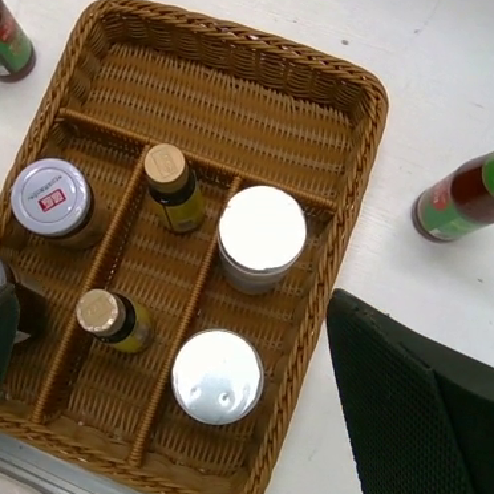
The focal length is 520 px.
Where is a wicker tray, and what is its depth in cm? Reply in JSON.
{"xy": [260, 109], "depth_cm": 51.0}
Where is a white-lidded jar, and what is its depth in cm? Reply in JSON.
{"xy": [263, 221], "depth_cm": 33.9}
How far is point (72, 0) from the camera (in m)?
0.550
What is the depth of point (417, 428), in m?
0.089
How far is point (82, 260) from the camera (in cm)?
49.5
